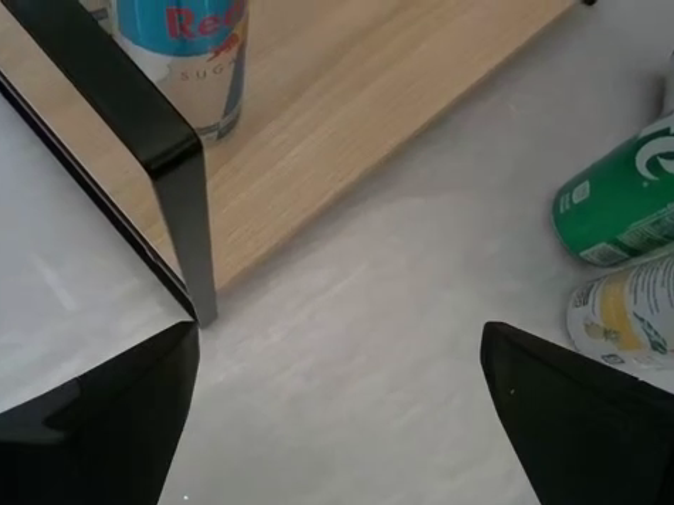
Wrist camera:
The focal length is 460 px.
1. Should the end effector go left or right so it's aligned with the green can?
right
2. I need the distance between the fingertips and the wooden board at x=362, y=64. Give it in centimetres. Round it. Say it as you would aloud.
nineteen centimetres
